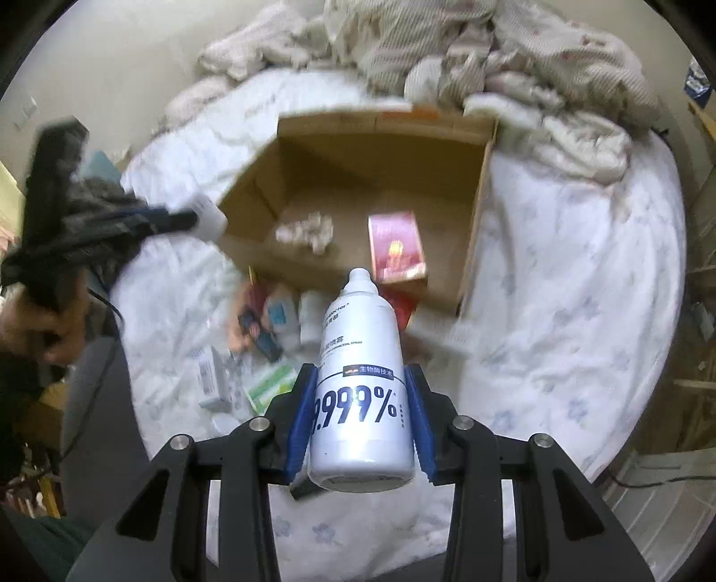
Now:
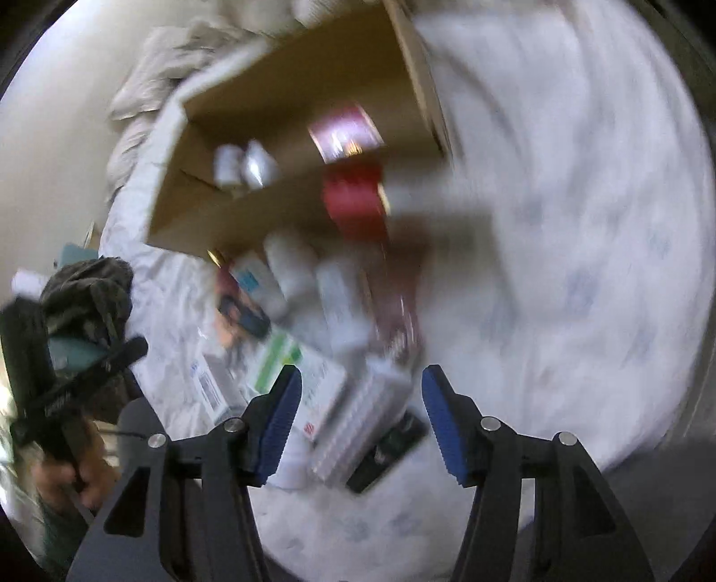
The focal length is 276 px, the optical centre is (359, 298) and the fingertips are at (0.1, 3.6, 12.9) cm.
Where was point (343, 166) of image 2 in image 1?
[389, 288]
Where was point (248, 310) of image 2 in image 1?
[268, 335]
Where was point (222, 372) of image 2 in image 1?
[219, 367]
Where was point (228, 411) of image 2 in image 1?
[220, 401]
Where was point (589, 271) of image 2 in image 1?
[514, 413]
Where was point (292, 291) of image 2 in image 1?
[310, 340]
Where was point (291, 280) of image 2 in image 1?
[314, 334]
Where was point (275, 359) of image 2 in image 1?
[275, 381]
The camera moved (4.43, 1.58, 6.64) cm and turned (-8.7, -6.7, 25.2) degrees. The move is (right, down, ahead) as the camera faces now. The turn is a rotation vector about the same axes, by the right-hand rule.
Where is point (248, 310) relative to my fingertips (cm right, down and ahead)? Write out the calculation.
Same point in image 1: (268, 335)
Lens distortion: small
Without the rotation = (268, 335) rotated by (8.7, 6.7, -25.2) degrees = (317, 320)
Shift in x = 317 − 248 = 69 px
Pixels from centre = 317 − 359 = -42 px
Depth = (focal length × move right − pixels from centre × move ahead) / shift = (276 × 4.43 − (-42) × 6.64) / 69 = (1222.68 − (-278.88)) / 69 = 1501.56 / 69 = 21.8 cm
Right of the camera ≈ -9.3 cm
Down from the camera ≈ 1.0 cm
From the fingertips = (right, down, depth) − fingertips = (-9.3, 1.0, 21.8) − (0.1, 3.6, 12.9) = (-9.4, -2.6, 8.9) cm
If I closed now, would that point be between the fingertips? no
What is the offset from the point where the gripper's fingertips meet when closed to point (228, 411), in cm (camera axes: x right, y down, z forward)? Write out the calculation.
Same point in image 1: (220, 401)
Lens distortion: noticeable, but triangulation still works here
Without the rotation = (220, 401) rotated by (8.7, 6.7, -25.2) degrees = (306, 391)
Shift in x = 306 − 228 = 78 px
Pixels from centre = 306 − 359 = -53 px
Depth = (focal length × move right − pixels from centre × move ahead) / shift = (276 × 4.43 − (-53) × 6.64) / 78 = (1222.68 − (-351.92)) / 78 = 1574.6 / 78 = 20.2 cm
Right of the camera ≈ -11.2 cm
Down from the camera ≈ 9.6 cm
From the fingertips = (right, down, depth) − fingertips = (-11.2, 9.6, 20.2) − (0.1, 3.6, 12.9) = (-11.3, 6.0, 7.3) cm
If I closed now, would that point be between the fingertips? no
